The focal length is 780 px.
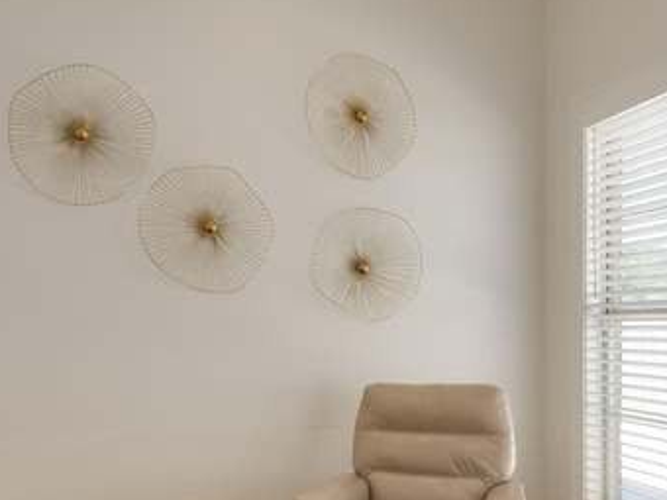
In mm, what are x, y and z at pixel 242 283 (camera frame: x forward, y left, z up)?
(3504, 401, -153)

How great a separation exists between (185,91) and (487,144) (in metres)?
1.49

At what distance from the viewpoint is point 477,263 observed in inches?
153

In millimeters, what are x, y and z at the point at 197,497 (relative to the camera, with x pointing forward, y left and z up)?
(3378, 592, -1081)

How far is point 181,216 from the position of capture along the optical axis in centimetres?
345

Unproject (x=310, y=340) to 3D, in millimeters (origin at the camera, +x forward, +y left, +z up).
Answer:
(3581, 101, -419)

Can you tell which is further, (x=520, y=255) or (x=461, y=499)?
(x=520, y=255)

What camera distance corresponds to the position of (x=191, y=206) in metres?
3.46

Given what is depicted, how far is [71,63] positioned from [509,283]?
2.25 m

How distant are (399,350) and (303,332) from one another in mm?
483

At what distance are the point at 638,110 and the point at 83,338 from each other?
8.44ft

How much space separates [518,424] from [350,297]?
112 centimetres

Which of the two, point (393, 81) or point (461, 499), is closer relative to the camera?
point (461, 499)

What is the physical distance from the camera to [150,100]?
3.47m

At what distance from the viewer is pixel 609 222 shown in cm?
355

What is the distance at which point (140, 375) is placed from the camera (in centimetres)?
336

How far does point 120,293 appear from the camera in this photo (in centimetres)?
336

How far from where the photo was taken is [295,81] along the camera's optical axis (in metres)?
3.67

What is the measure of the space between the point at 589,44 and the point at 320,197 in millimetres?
1474

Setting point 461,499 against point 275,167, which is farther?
point 275,167

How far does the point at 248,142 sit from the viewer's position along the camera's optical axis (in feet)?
11.7
